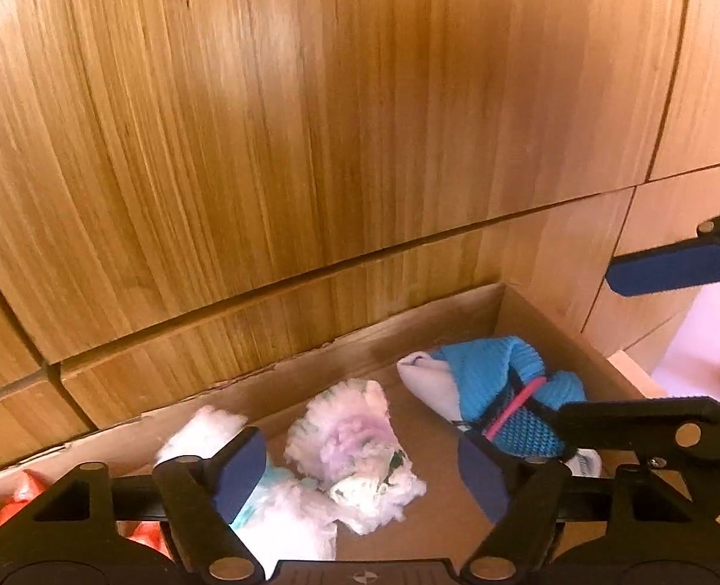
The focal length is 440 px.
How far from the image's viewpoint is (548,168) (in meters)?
0.22

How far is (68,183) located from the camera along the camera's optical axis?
12.4cm

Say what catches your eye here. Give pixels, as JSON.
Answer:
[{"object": "pink band", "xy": [516, 406]}, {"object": "cardboard box", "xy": [425, 315]}]

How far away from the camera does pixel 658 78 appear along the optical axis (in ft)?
0.67

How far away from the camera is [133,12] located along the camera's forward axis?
0.332 feet

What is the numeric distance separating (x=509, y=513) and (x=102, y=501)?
0.252 ft

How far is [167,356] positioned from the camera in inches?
7.17

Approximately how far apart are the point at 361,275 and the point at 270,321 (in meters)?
0.05

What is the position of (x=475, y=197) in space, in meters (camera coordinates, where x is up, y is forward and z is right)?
(0.047, 0.208, 0.056)

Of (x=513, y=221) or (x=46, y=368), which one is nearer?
(x=46, y=368)

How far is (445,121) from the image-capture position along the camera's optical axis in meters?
0.17

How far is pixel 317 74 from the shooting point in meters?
0.14

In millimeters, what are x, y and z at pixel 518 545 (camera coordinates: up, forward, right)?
(-41, 60, 26)

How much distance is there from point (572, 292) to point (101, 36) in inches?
12.58

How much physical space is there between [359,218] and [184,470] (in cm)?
12.9

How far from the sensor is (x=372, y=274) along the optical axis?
20.8 centimetres

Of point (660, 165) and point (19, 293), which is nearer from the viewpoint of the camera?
point (19, 293)

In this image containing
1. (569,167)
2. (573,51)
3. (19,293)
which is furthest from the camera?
(569,167)
